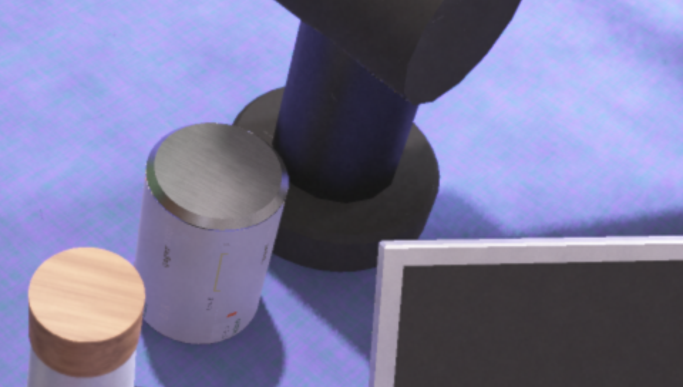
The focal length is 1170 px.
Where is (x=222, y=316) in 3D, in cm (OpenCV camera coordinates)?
(-6.5, 6.7, 63.3)

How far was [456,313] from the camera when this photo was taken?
522 mm

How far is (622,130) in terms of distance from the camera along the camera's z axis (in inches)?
33.27

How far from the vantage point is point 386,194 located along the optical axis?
710 millimetres

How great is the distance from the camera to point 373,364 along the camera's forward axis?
0.522 meters

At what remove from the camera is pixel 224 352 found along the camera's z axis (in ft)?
2.146

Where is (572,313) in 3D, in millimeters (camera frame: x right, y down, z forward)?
(104, 54, 537)

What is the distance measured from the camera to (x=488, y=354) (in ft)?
1.745

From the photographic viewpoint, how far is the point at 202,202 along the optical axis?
578 millimetres

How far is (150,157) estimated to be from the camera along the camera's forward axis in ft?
1.950

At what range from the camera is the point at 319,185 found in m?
0.689

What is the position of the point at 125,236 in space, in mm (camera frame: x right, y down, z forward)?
(-129, 26, 692)
